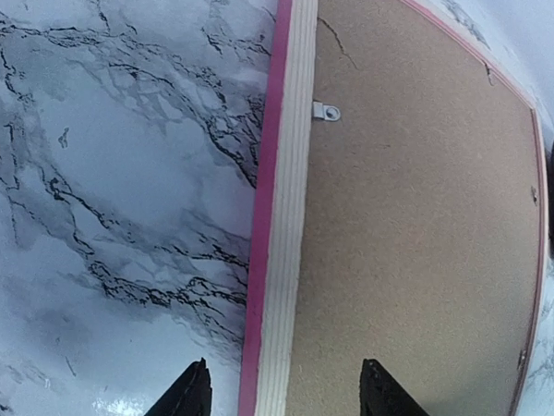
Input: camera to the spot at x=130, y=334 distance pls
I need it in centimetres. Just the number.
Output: 10.9
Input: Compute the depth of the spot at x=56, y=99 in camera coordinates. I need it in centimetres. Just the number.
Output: 10.1
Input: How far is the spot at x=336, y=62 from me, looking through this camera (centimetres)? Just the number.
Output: 14.5
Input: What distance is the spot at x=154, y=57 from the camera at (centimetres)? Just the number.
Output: 11.9
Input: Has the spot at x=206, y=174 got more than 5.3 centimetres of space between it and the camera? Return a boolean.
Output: True
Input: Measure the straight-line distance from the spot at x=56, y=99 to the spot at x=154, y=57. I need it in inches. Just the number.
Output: 1.8
